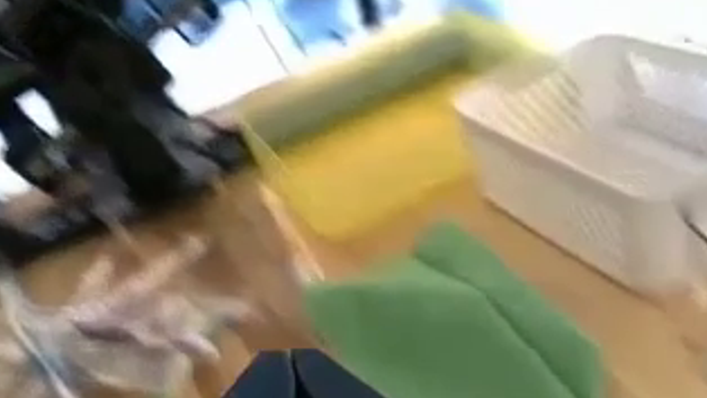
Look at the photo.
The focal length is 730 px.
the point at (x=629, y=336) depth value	458 mm
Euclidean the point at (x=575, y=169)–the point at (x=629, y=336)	103 mm
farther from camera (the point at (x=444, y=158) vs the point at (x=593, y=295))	the point at (x=444, y=158)
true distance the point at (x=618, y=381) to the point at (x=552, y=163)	136 mm
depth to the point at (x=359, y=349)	481 mm
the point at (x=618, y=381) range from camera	433 mm
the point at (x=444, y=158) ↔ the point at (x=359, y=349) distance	190 mm
